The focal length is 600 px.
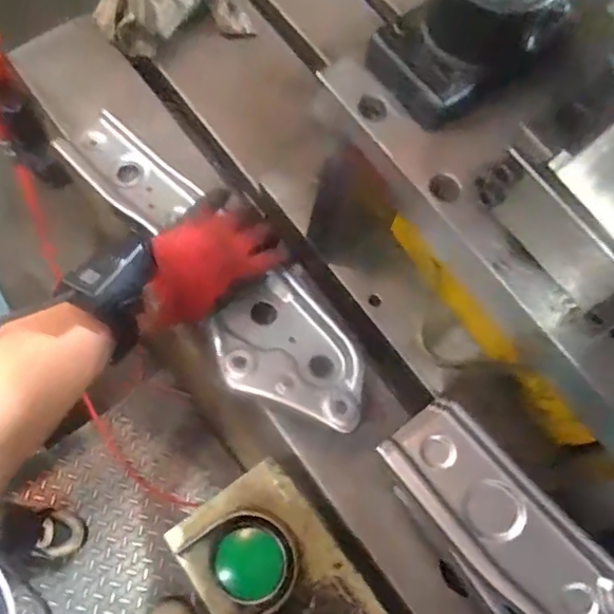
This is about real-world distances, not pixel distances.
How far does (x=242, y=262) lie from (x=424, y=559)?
0.318m

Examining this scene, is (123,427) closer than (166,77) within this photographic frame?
No

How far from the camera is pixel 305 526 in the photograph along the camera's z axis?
1.830ft

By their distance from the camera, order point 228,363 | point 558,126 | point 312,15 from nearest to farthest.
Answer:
point 558,126 < point 228,363 < point 312,15

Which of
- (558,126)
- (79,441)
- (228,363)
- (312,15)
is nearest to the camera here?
(558,126)

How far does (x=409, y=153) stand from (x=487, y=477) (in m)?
0.253

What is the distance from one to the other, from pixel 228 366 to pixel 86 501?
0.875m

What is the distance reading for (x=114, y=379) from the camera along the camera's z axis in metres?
1.334

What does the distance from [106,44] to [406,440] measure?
1.884 ft

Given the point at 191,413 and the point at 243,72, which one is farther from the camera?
the point at 191,413

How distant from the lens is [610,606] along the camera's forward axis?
17.31 inches

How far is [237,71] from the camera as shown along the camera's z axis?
28.81 inches

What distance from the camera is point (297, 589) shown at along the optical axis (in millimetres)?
547

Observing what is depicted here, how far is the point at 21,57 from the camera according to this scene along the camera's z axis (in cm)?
70.7

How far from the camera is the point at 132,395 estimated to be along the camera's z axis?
1334 millimetres

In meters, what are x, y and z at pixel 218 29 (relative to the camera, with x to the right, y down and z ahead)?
(-0.109, -0.324, 0.729)

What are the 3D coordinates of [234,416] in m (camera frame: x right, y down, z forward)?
(-0.159, 0.236, 1.243)

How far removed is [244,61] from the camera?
733 mm

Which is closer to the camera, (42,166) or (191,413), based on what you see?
(42,166)

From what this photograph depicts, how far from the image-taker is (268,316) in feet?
1.882

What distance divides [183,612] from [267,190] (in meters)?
0.894

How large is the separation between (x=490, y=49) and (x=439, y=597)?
44.4 centimetres

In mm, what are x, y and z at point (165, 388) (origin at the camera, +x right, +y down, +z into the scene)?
(-332, 192, 1348)
